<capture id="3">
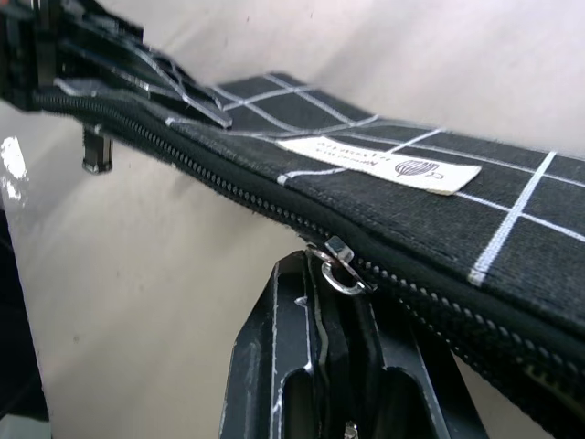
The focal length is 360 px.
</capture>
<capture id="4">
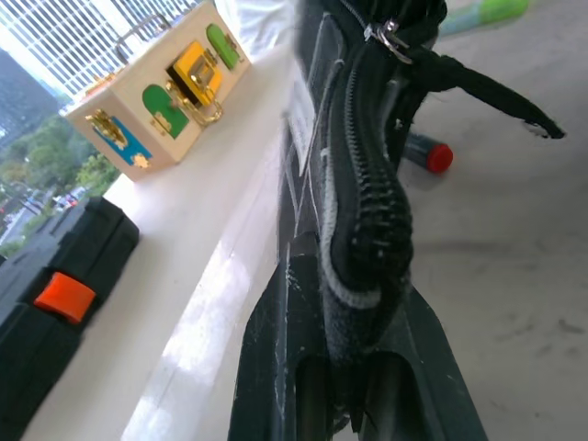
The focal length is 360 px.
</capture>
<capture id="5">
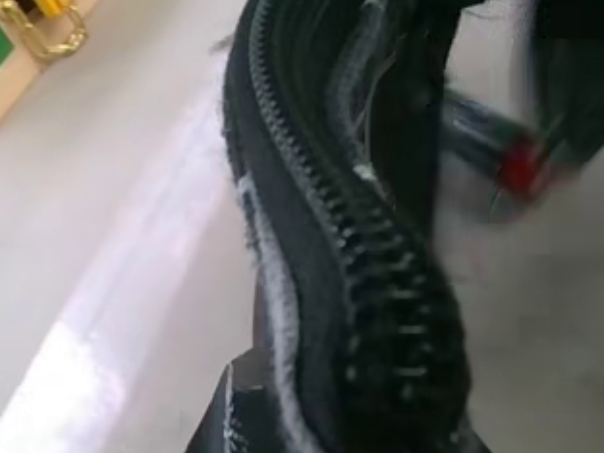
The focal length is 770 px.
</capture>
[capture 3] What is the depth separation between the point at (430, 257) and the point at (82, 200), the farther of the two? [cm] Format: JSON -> {"value_cm": 20.1}
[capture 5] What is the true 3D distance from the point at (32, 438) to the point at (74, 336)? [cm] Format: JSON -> {"value_cm": 4.2}
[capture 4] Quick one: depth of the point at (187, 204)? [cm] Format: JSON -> {"value_cm": 35.9}
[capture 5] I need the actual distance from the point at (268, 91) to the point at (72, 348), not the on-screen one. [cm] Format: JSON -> {"value_cm": 20.0}
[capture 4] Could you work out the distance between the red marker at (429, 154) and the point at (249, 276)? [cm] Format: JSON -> {"value_cm": 12.8}
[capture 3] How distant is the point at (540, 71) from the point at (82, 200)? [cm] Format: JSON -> {"value_cm": 28.2}
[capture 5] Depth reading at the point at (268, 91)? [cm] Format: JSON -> {"value_cm": 7.4}
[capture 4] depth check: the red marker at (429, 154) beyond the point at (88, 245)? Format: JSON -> {"value": false}
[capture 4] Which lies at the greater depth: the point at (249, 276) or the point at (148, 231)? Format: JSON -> {"value": "point at (148, 231)"}
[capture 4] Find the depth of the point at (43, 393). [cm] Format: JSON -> {"value_cm": 26.0}
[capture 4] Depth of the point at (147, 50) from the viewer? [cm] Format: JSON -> {"value_cm": 43.4}
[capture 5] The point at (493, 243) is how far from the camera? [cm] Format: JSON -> {"value_cm": 20.6}
